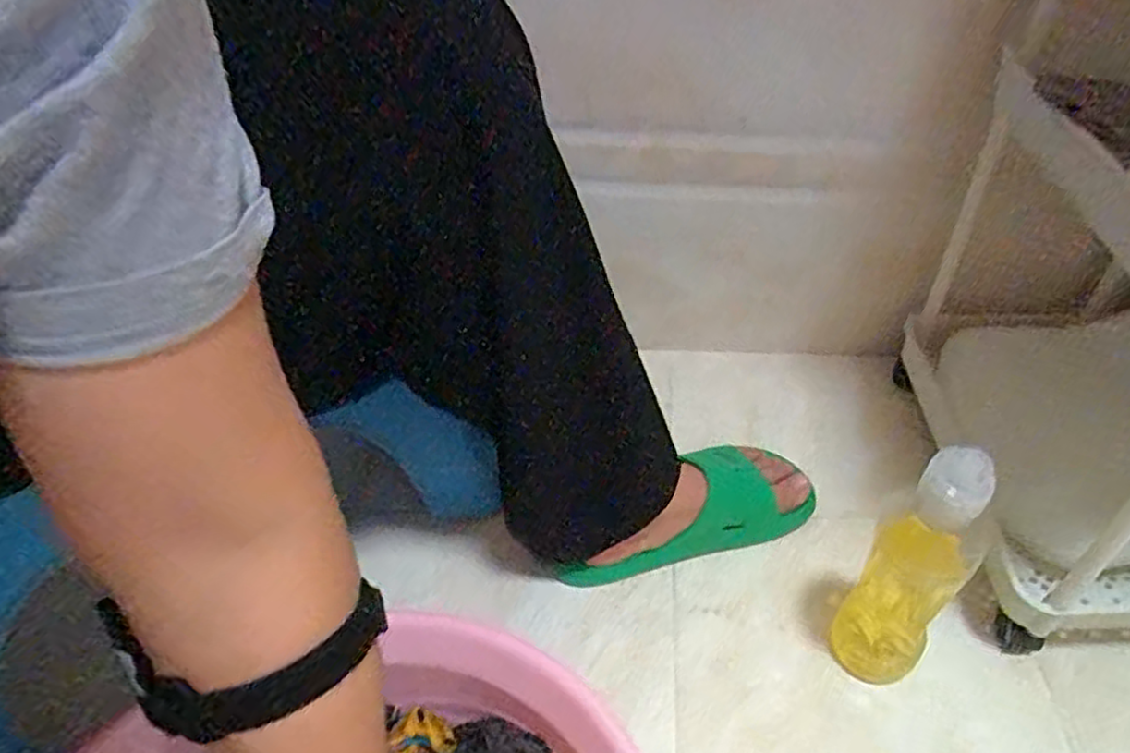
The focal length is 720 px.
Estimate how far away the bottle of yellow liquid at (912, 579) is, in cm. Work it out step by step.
Endpoints: (987, 453), (848, 674)
True size ≈ 18.5 cm
Size in the image = sqrt((987 - 848)^2 + (674 - 453)^2) = 261 px
Distance = focal length * true size / size in the image = 720 * 18.5 / 261 = 51.0 cm
